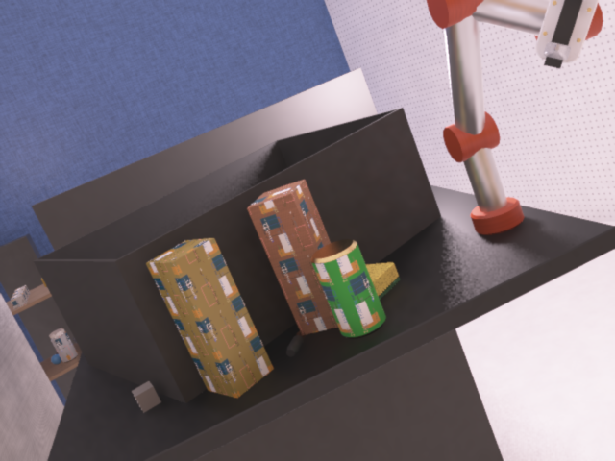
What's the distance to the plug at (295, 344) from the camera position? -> 873 mm.
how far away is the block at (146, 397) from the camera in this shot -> 885 mm.
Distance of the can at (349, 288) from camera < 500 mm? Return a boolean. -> False
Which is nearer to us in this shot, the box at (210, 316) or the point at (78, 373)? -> The box at (210, 316).
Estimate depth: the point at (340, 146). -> 1047 mm.
